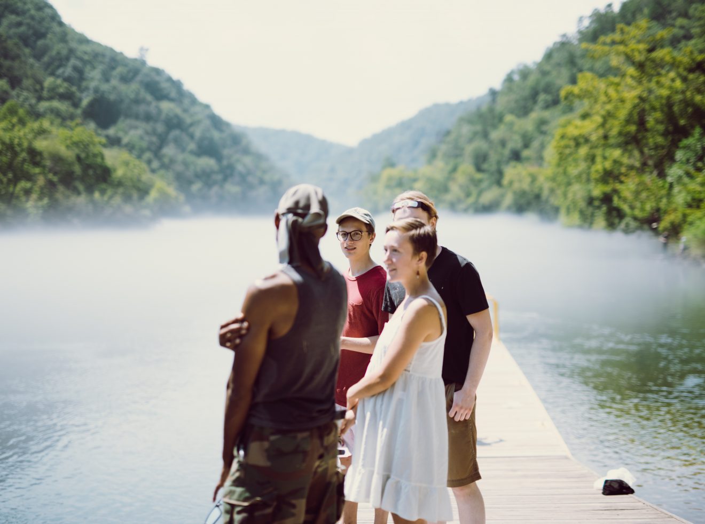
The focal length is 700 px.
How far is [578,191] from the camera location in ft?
134

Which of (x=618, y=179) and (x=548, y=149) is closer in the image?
(x=618, y=179)

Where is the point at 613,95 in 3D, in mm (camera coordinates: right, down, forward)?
(13442, -8554, 35938)

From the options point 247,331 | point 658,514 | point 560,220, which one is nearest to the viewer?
point 247,331

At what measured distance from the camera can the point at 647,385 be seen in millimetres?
11820

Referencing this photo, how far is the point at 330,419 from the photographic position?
2.20 m

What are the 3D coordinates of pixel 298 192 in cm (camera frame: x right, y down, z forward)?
(-17, -22, 220)

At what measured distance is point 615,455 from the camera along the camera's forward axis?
816 cm

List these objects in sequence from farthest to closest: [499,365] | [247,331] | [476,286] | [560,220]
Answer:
[560,220] → [499,365] → [476,286] → [247,331]

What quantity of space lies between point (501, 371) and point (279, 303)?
746 centimetres

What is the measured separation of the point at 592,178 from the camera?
121 ft

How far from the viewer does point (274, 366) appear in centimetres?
204

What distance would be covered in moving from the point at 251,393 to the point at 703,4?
58966 millimetres

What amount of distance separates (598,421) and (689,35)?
60868 millimetres

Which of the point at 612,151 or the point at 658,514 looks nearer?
the point at 658,514

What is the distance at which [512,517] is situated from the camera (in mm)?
4234

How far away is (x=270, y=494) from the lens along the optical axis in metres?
2.04

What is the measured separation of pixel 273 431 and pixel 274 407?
0.23 ft

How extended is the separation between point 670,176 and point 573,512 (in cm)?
3224

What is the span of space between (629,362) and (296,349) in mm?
13152

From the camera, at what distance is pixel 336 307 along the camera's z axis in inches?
84.9

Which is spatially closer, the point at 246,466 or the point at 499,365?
the point at 246,466

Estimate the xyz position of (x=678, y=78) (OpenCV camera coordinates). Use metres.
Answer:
(16.13, -9.11, 34.62)
